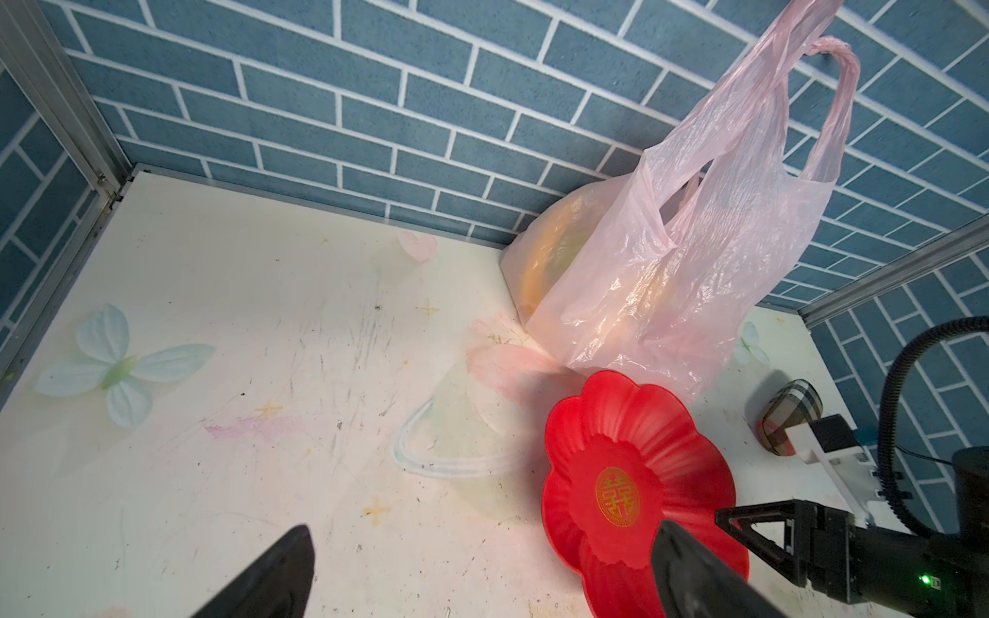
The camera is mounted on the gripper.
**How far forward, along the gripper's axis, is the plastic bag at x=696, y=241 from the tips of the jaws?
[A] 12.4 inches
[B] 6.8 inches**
[A]

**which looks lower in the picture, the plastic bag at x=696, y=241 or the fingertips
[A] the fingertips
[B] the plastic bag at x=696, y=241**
[A]

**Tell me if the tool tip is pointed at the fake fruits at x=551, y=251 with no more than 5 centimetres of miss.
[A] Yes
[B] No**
[B]

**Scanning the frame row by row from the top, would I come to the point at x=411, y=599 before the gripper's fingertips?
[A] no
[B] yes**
[A]

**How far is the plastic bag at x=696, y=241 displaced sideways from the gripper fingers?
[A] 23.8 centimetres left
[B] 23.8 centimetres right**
[B]

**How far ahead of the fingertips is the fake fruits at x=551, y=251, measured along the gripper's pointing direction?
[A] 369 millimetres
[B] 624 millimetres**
[A]

